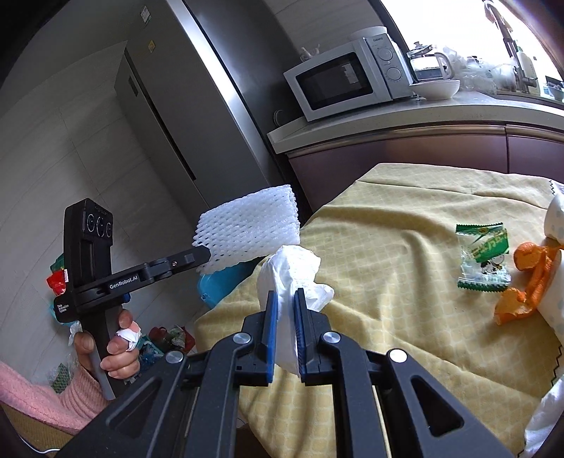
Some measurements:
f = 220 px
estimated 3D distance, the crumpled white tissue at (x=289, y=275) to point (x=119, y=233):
144 centimeters
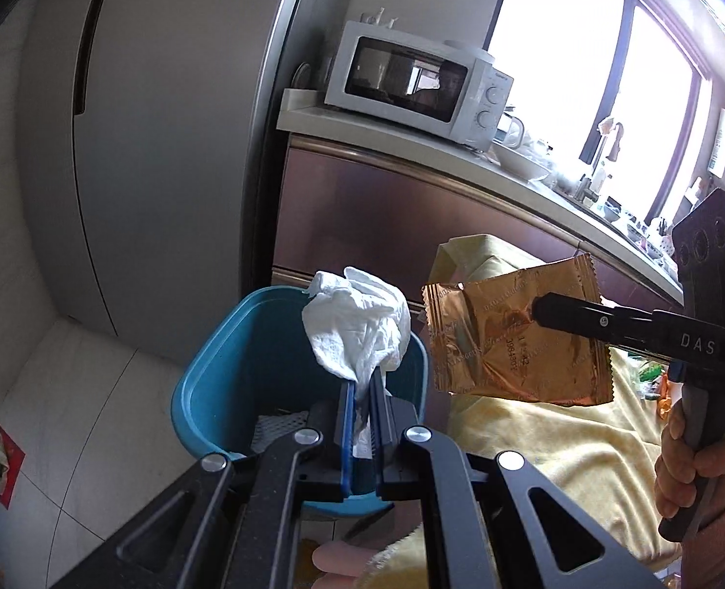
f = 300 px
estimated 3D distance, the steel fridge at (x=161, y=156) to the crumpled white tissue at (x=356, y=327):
58 centimeters
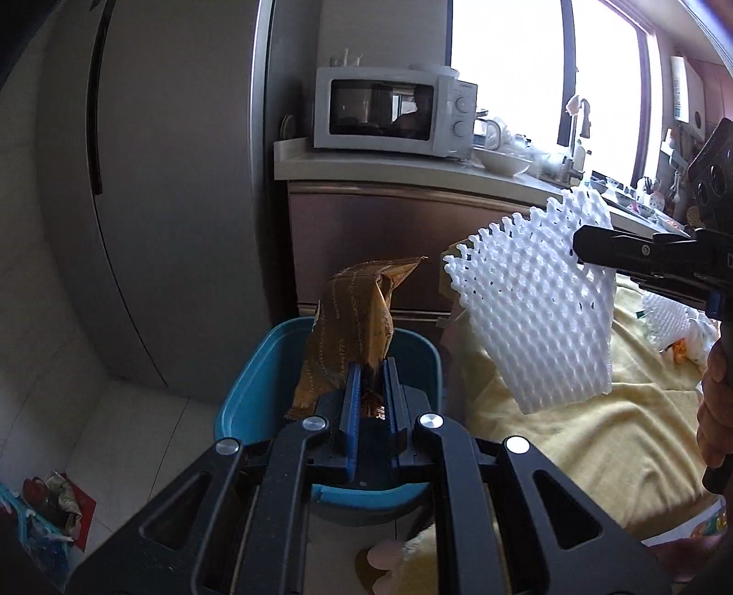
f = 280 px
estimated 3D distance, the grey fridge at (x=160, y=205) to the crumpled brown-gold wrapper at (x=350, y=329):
61 centimeters
